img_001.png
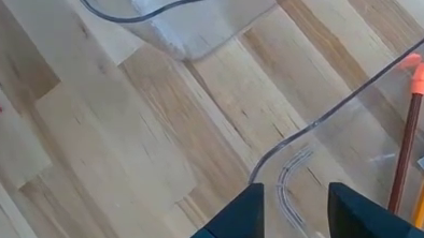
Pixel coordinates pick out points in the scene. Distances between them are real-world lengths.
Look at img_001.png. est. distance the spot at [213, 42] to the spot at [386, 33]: 0.140 m
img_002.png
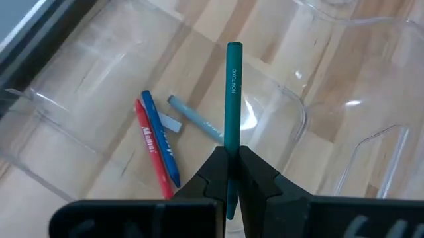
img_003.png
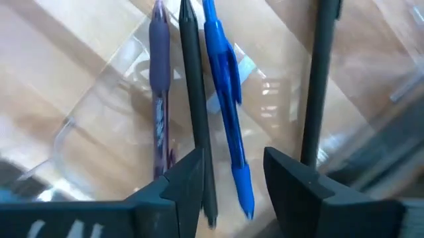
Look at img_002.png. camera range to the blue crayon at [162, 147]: 0.182 m
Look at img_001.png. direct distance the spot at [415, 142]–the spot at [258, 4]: 0.167 m
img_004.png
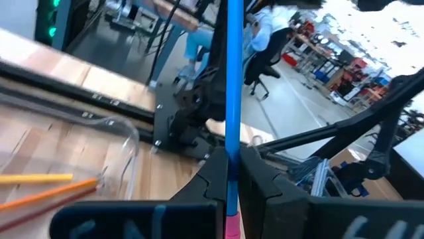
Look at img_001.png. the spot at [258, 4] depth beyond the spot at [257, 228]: 0.210 m
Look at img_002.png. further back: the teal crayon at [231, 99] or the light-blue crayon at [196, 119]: The light-blue crayon
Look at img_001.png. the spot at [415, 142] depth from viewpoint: 0.247 m
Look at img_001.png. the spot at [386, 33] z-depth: 0.264 m
